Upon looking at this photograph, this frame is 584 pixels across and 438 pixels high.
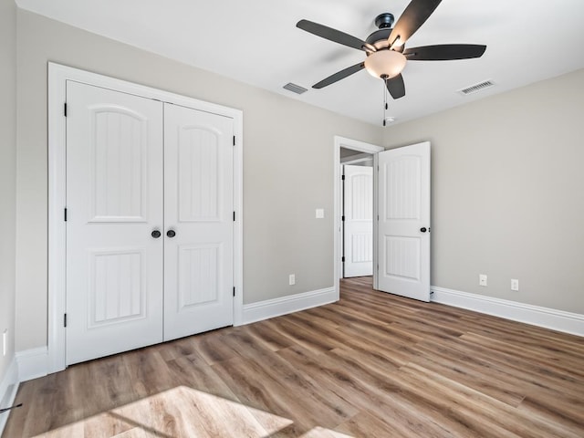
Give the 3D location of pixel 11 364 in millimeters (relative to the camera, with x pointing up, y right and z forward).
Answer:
(-928, -1789, 1831)

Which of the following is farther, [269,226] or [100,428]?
[269,226]

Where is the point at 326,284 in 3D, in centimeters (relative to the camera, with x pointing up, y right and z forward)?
(-87, 46, 383)

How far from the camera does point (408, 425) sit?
5.08 ft

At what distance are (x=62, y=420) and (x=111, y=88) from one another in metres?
2.29

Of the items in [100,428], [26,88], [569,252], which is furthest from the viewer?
[569,252]

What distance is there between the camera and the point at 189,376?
203 centimetres

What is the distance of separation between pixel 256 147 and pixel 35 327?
2.40 metres

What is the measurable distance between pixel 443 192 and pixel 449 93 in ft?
4.10

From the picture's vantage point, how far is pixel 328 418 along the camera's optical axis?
1.61 meters

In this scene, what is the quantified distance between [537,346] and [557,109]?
7.71 feet

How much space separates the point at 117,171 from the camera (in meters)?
2.33

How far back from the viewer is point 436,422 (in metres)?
1.57

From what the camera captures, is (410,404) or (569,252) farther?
(569,252)

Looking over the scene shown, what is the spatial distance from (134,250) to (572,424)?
3.08m

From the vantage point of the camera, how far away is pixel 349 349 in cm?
246

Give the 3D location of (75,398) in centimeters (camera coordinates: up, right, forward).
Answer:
(-111, -134, 178)

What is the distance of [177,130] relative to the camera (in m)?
2.63

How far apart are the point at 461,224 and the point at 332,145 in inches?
77.1

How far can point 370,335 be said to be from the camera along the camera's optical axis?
2.77 m

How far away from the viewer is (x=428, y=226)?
3861 mm

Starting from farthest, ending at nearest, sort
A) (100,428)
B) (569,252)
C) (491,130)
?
(491,130) > (569,252) > (100,428)

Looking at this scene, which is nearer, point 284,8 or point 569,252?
point 284,8
